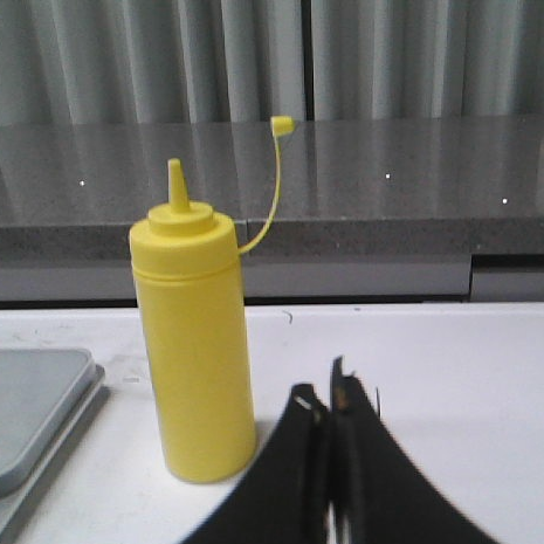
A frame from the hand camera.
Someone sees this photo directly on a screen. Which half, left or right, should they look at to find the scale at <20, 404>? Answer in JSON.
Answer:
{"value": "left"}
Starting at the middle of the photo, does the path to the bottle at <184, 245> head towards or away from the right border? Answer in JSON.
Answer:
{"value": "away from"}
